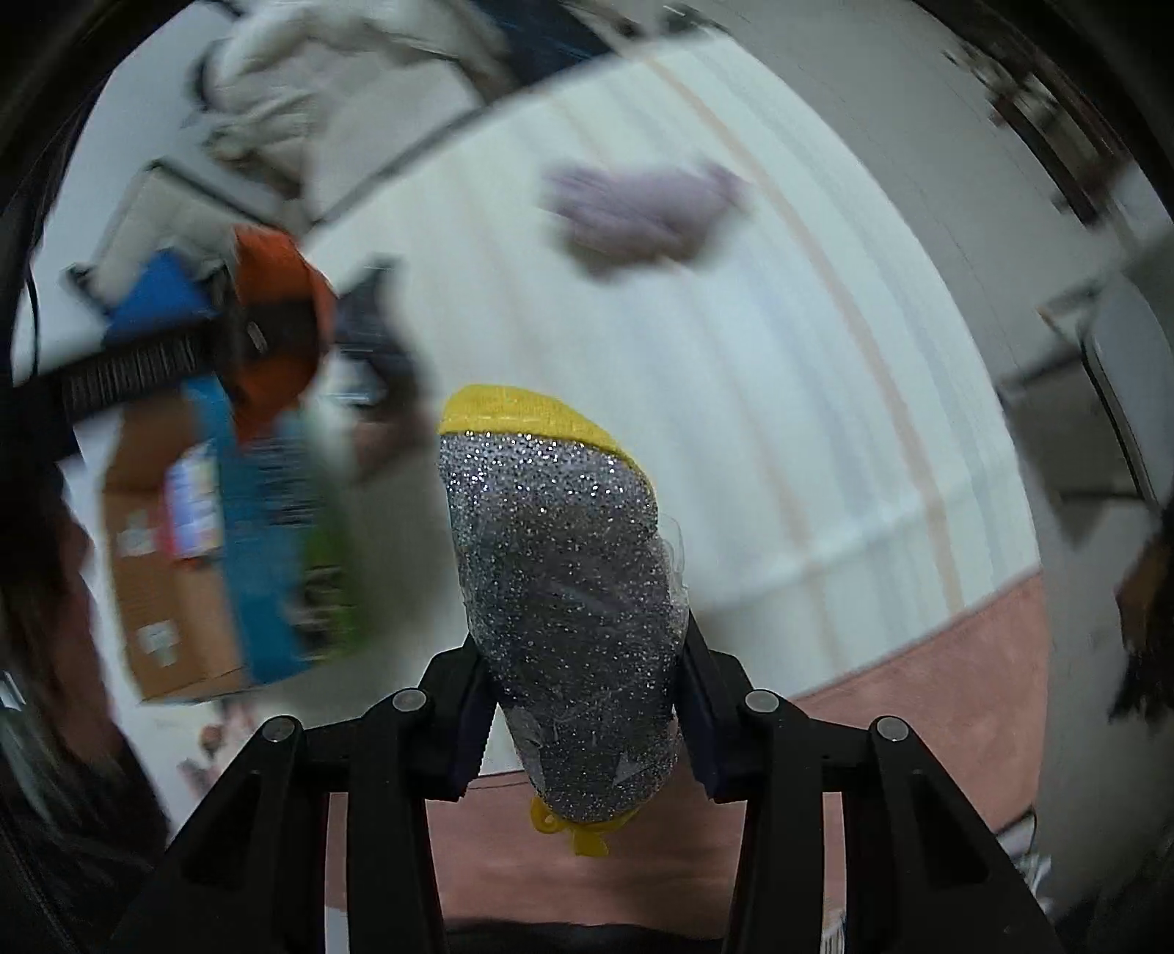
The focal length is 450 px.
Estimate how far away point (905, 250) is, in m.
0.20
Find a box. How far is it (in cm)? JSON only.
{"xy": [263, 607], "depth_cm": 20.7}
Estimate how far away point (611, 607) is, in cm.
8.7
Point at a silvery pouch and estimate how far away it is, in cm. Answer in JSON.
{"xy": [577, 610], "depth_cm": 8.6}
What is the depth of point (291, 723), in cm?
6.3
